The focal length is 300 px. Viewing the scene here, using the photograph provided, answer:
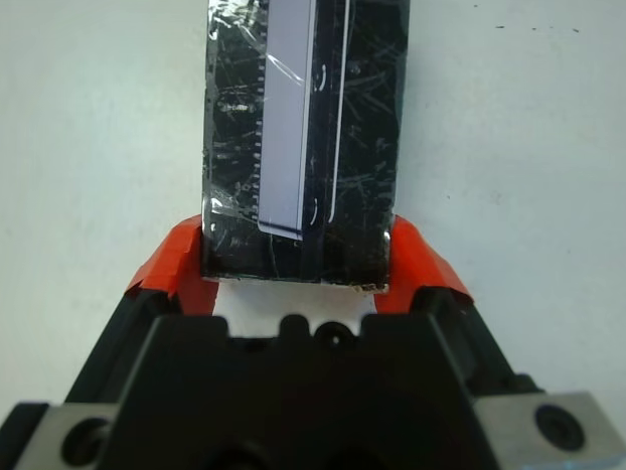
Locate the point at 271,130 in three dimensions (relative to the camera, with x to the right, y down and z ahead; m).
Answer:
(-0.013, -0.032, 0.094)

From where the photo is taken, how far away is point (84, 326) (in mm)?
111

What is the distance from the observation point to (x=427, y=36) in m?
0.135

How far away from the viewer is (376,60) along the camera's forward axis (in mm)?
95

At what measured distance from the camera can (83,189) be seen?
0.119 meters

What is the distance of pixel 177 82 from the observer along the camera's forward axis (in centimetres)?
12.7

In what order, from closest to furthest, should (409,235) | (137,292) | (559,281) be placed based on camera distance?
(137,292)
(409,235)
(559,281)

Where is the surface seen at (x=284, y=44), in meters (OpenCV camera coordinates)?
(-0.009, -0.057, 0.093)

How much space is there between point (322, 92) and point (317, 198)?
0.032m

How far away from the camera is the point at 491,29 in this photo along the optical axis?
0.137m

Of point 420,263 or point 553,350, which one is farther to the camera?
point 553,350

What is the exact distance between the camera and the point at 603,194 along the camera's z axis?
0.128 metres

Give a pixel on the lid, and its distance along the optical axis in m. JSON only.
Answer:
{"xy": [304, 137], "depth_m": 0.094}

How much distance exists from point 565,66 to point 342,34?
108 millimetres

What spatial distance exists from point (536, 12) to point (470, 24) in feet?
0.106

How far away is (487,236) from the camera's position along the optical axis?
0.123m

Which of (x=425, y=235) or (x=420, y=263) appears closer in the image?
(x=420, y=263)

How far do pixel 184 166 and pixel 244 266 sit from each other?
2.20 inches
